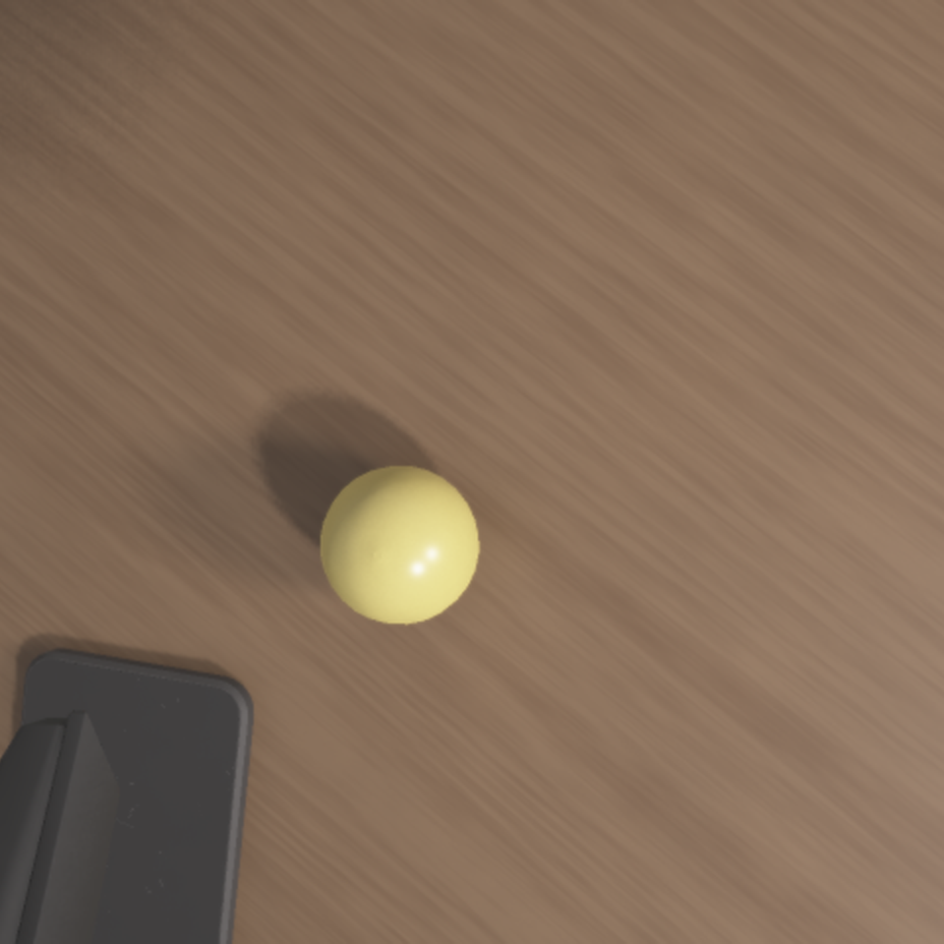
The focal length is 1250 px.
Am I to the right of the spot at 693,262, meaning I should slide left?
no
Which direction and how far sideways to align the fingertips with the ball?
left: 2.5 cm
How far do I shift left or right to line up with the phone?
left: 9.8 cm
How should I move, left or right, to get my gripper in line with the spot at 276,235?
left
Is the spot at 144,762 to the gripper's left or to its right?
left
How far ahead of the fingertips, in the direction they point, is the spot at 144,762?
12.0 cm
